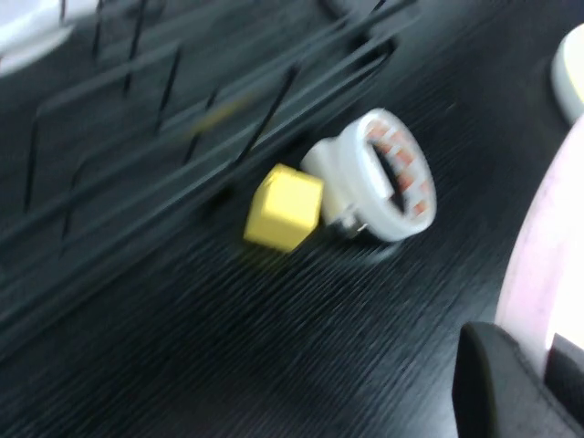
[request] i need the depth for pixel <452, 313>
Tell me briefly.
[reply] Approximately 0.43 m.
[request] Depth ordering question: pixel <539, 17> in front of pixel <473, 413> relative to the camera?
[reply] Nope.
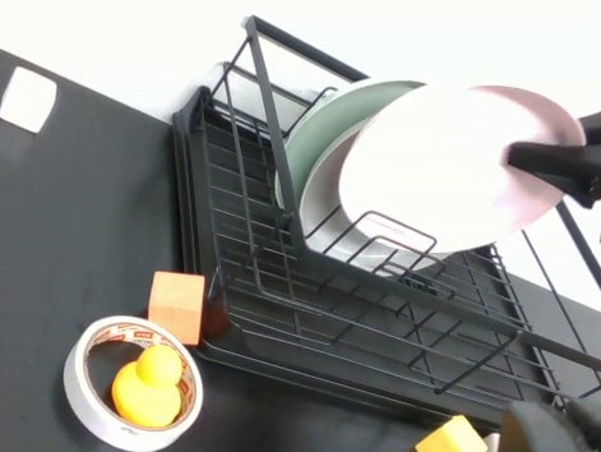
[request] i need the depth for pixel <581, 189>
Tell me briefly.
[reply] Approximately 0.61 m.
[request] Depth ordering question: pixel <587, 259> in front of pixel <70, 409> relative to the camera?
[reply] Nope.
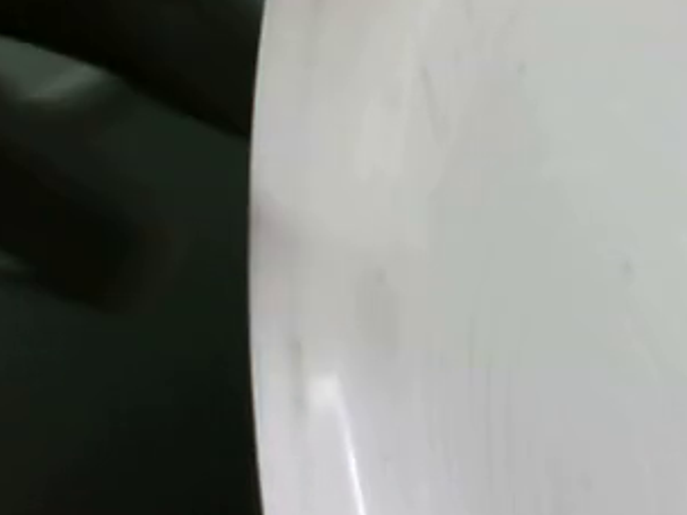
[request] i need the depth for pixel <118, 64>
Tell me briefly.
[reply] Approximately 0.25 m.
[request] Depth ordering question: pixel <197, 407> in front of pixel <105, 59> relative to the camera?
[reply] Nope.
